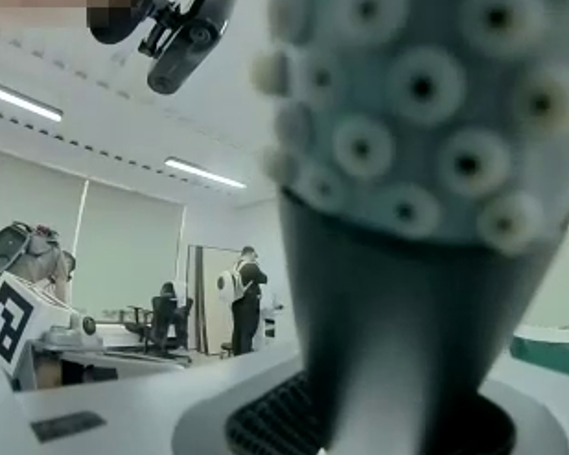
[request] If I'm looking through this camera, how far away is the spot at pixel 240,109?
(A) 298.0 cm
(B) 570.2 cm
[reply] A
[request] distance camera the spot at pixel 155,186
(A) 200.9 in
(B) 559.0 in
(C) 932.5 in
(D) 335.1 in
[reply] A
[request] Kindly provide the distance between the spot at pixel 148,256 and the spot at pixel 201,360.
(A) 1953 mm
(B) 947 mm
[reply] A
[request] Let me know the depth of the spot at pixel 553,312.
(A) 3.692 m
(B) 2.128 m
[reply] B
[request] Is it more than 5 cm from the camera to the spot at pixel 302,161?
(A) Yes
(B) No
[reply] A
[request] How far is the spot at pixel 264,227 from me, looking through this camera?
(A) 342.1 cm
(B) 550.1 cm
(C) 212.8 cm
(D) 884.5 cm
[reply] B
